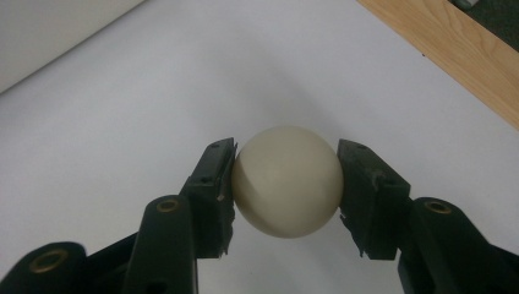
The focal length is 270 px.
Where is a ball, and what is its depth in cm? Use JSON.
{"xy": [288, 180], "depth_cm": 7.5}
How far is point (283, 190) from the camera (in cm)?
7.5
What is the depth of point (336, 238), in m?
0.202
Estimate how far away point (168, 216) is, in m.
0.065
